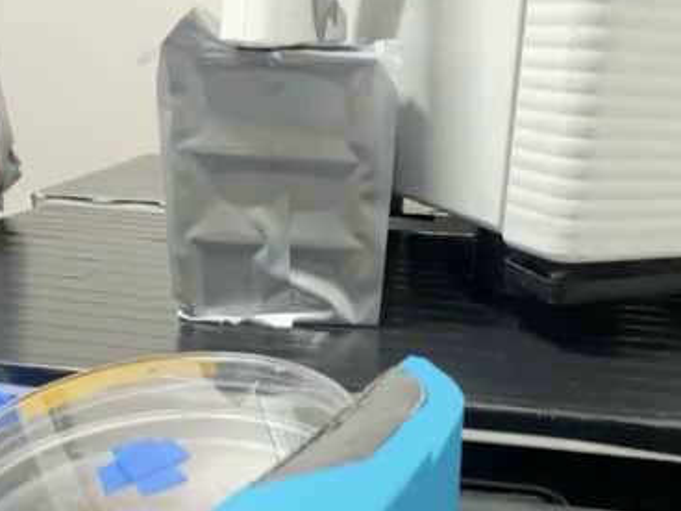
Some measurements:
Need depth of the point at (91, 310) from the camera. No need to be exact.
Approximately 0.37 metres.
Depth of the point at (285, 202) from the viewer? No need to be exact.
Approximately 0.34 metres.
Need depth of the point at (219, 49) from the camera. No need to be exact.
Approximately 0.32 metres.
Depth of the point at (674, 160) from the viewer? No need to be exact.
Approximately 0.30 metres.
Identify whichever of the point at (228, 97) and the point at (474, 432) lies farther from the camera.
The point at (228, 97).
